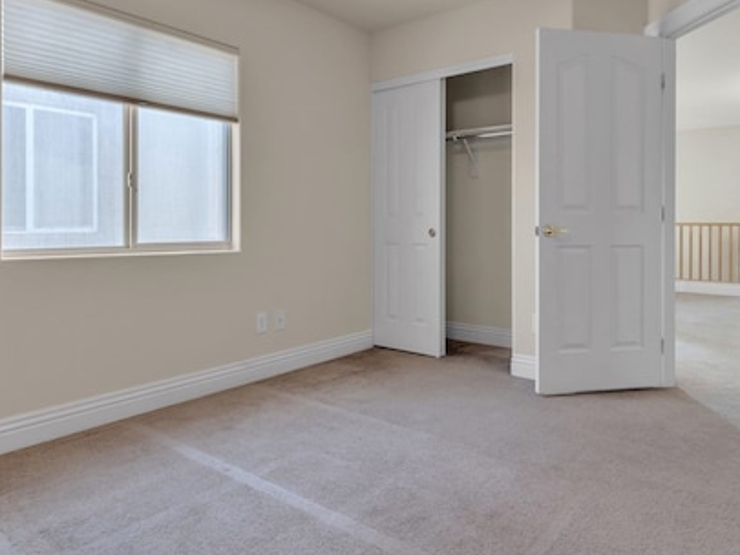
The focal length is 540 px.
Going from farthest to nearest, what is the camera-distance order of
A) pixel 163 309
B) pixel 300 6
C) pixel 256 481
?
pixel 300 6
pixel 163 309
pixel 256 481

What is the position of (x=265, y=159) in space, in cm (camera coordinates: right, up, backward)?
(-67, 76, -340)

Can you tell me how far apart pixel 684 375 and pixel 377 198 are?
8.04 feet

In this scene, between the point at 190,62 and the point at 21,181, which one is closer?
the point at 21,181

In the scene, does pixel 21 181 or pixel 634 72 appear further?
pixel 634 72

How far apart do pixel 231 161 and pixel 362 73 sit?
1.46 metres

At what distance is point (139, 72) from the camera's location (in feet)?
8.91

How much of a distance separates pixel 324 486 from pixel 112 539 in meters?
0.71

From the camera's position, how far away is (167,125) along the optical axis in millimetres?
2909

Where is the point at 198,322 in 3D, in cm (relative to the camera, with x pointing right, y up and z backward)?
(-98, -25, -309)

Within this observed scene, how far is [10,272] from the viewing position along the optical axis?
2323 millimetres

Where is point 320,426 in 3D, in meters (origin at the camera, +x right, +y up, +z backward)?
(-0.24, -0.71, -2.65)

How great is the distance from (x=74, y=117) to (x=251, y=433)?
1.71 m

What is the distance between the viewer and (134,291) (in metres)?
2.78

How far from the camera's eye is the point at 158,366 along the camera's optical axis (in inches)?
115

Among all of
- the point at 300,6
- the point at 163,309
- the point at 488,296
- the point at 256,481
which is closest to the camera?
the point at 256,481

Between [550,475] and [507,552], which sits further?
[550,475]

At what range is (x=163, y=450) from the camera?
2385 mm

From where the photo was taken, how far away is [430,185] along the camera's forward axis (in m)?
3.92

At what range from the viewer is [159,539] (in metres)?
1.73

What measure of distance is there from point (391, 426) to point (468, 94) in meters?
2.98

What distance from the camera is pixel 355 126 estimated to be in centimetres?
404

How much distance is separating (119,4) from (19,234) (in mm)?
1234
